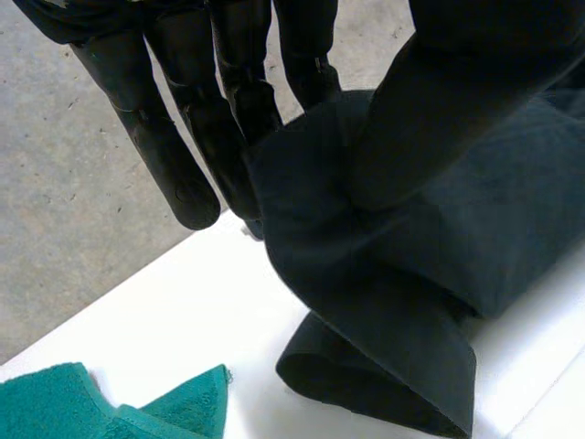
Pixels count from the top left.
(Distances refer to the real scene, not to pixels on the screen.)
dist point 188,406 to point 410,421 = 0.149 m
viewer distance to point 410,421 = 0.165 m
point 64,133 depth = 0.516 m
which nearer point 186,359 or point 179,267 = point 186,359
point 29,298 camera depth = 0.534 m
nearest pick (point 531,325, point 188,406) = point 531,325
est. distance point 186,359 to point 531,325 = 0.251 m
